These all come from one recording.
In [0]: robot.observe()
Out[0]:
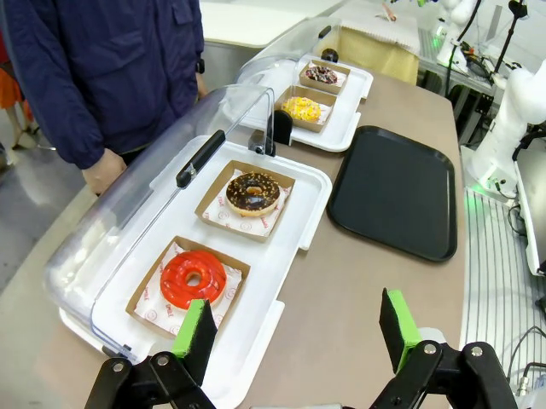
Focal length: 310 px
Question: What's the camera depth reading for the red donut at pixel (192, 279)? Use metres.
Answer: About 0.433 meters.

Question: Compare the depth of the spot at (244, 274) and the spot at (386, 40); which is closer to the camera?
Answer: The spot at (244, 274).

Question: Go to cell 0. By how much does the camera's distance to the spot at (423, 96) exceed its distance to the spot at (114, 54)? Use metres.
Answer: About 0.424 meters.

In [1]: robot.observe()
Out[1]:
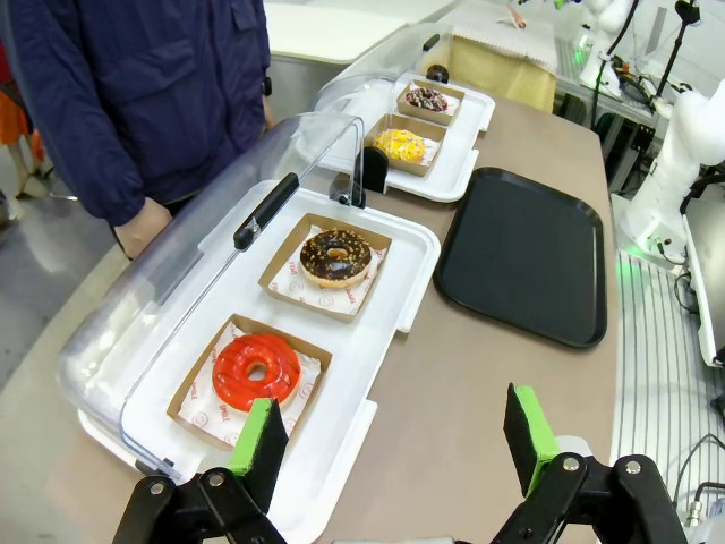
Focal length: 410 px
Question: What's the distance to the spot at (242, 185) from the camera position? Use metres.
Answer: About 0.375 meters.

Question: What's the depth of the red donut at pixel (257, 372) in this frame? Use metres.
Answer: About 0.434 meters.

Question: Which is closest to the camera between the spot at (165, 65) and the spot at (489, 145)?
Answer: The spot at (165, 65).

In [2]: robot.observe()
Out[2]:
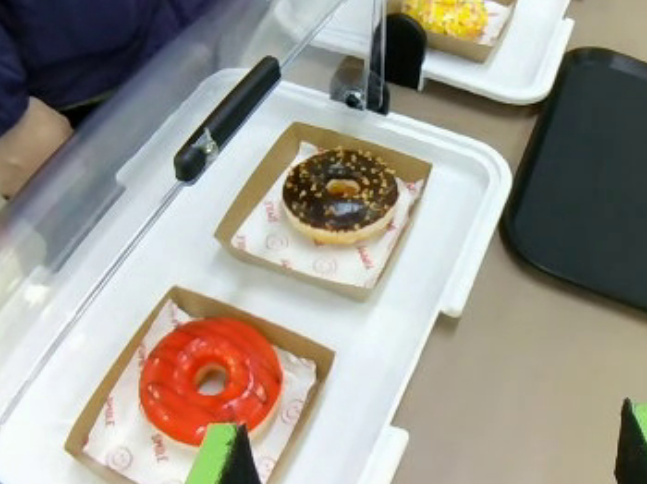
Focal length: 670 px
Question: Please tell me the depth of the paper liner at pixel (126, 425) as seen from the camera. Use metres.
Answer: About 0.437 meters.

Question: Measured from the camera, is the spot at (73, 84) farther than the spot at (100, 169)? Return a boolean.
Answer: True

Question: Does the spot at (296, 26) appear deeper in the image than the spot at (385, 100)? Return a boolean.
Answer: False

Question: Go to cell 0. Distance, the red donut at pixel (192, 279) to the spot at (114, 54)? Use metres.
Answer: About 0.439 meters.

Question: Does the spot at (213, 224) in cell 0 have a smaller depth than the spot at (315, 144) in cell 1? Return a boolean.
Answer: False

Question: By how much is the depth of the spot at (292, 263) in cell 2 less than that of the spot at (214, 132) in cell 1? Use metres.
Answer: 0.108 meters.

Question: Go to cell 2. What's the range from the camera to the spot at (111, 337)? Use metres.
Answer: About 0.489 meters.

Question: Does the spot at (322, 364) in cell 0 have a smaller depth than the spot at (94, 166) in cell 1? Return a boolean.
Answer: True

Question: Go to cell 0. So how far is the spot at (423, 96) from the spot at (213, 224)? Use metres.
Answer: About 0.828 meters.

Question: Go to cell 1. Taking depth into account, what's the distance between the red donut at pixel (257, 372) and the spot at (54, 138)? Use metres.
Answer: About 0.411 meters.

